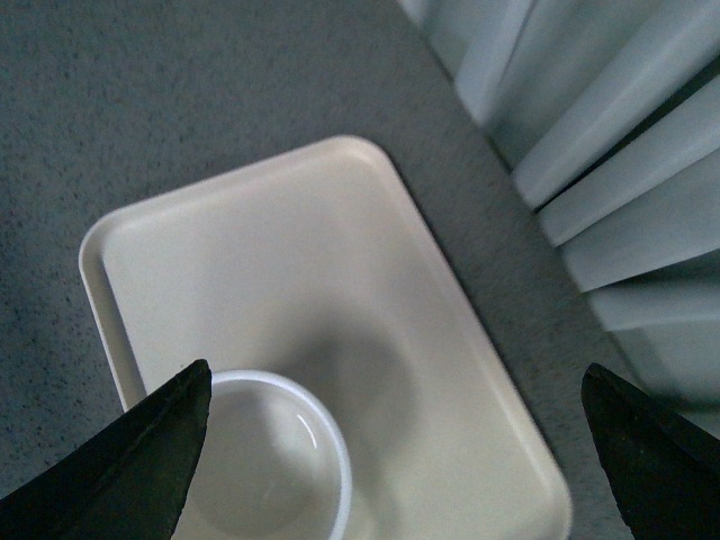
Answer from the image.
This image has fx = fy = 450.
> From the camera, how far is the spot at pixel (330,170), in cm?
~34.7 cm
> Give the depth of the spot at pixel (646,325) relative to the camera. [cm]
~29.4 cm
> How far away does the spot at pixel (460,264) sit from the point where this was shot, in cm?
~33.7 cm
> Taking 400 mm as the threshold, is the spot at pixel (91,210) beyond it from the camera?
no
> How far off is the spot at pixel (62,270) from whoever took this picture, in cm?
~28.8 cm
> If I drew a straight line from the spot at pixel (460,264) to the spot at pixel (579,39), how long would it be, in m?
~0.164 m
